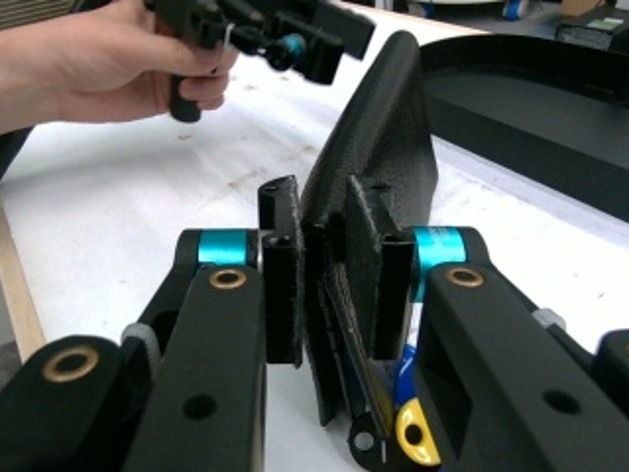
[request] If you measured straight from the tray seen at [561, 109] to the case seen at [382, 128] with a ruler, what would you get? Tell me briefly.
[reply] Roughly 26.4cm.
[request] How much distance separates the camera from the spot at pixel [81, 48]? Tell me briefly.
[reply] Close to 24.5cm.
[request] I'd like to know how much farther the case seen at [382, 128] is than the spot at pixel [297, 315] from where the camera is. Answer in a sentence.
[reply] The case seen at [382, 128] is farther by 7.2cm.
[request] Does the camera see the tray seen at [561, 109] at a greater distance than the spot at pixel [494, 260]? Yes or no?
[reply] Yes
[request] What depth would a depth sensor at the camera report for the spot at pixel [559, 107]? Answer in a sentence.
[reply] Its depth is about 35.6cm.
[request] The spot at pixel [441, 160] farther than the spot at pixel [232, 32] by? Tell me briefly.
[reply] By about 9.4cm.
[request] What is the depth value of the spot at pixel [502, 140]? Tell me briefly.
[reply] 28.8cm or so.
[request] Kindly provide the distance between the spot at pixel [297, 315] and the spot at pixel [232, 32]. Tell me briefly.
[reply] ~17.8cm
